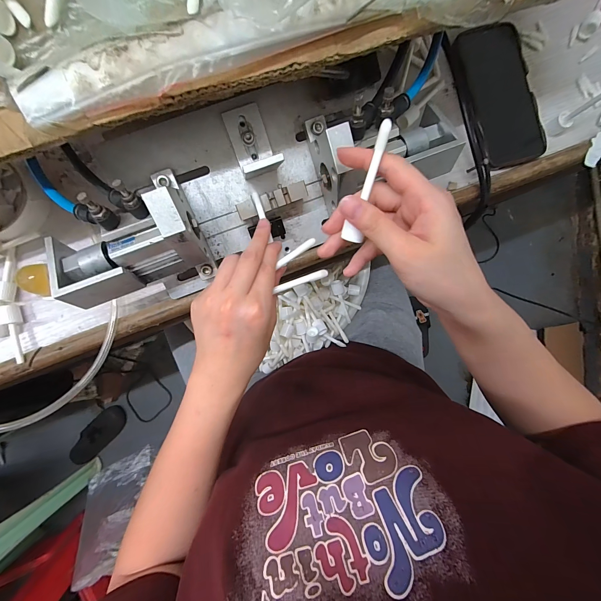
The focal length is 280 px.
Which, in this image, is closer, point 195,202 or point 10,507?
point 195,202

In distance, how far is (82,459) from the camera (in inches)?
38.67

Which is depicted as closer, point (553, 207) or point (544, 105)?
point (544, 105)

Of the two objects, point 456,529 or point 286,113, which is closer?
point 456,529

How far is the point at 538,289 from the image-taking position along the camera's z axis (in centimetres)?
123.9

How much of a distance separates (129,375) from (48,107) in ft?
3.250

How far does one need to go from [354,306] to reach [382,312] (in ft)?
0.169

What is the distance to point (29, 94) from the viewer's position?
0.594 ft

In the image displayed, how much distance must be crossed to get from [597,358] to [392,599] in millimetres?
1540

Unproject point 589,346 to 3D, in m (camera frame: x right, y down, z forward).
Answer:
(1.208, 0.191, 1.191)

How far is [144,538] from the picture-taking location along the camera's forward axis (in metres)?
0.246

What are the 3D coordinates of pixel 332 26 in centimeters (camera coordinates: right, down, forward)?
(2.2, -18.6, 19.4)

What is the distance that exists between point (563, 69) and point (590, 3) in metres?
0.082

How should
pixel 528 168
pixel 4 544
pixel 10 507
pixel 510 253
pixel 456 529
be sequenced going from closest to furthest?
pixel 456 529, pixel 528 168, pixel 4 544, pixel 10 507, pixel 510 253

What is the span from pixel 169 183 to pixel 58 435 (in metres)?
1.214

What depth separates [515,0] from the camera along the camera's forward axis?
0.687ft

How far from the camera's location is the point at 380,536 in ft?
0.563

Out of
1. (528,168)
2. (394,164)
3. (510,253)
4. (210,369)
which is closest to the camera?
(394,164)

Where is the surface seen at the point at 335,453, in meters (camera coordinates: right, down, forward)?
(0.026, 0.116, 0.215)

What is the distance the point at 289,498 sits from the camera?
0.638 ft

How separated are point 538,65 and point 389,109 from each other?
11.94 inches

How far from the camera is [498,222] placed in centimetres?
126.3

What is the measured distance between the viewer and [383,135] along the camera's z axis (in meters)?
0.195
